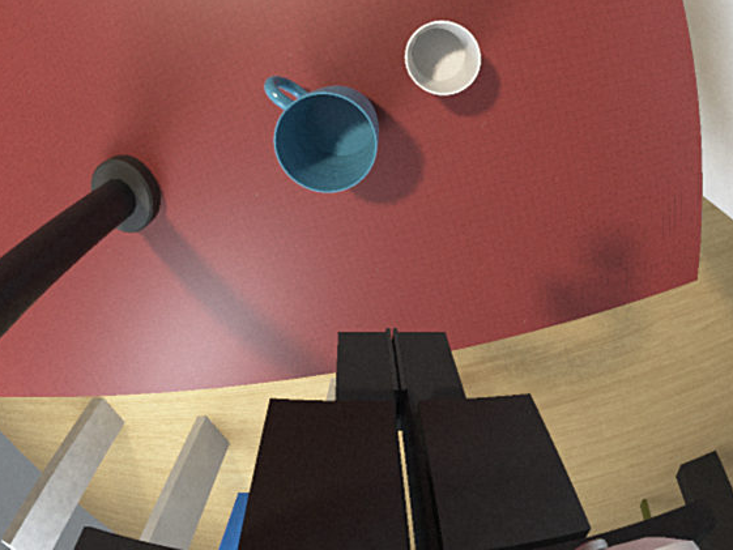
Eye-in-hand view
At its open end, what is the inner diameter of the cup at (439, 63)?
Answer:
54 millimetres
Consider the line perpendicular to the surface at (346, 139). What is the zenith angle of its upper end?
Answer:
0 degrees
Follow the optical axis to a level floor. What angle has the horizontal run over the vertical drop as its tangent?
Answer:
34 degrees
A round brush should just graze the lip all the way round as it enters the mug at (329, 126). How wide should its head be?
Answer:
75 millimetres
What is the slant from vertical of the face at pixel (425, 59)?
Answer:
90 degrees
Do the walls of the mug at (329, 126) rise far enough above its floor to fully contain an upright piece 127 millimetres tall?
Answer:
no
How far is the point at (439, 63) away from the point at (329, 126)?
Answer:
112 millimetres
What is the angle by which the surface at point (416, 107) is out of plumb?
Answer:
90 degrees
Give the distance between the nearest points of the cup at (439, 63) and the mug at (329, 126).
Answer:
40 millimetres
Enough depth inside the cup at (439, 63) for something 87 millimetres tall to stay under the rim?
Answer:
no
